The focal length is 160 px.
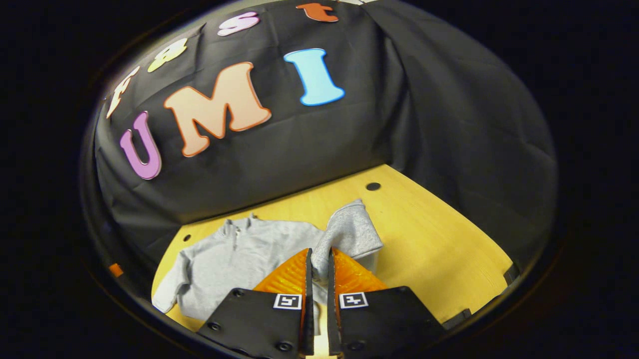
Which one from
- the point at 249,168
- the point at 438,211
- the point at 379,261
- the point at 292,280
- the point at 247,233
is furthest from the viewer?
the point at 249,168

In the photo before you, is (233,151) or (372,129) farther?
(372,129)

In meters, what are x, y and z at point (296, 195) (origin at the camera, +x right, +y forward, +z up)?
(-0.088, 0.613, -0.048)

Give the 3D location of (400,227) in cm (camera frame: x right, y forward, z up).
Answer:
(20.2, 35.3, -12.3)

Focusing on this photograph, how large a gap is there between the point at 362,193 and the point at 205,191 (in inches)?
23.71

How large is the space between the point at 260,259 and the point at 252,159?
0.38 meters

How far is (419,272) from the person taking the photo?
8.83 inches

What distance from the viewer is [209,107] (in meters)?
0.40

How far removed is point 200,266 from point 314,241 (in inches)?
14.68

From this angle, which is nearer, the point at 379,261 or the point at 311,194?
the point at 379,261

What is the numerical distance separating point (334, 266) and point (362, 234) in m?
0.06

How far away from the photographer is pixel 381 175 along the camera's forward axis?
0.61 metres

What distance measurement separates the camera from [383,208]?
17.13 inches

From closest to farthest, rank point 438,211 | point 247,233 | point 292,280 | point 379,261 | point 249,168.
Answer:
point 292,280 → point 379,261 → point 438,211 → point 247,233 → point 249,168

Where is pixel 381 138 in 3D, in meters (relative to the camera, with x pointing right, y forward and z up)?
(0.263, 0.625, 0.220)

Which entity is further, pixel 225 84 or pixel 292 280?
pixel 225 84

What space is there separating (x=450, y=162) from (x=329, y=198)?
0.62 m

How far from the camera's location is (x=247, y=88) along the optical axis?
423 millimetres

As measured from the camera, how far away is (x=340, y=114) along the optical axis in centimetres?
54.5

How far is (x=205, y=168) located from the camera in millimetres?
491

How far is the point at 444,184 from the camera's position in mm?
654

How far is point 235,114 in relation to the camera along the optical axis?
1.473 feet

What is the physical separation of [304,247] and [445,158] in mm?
755
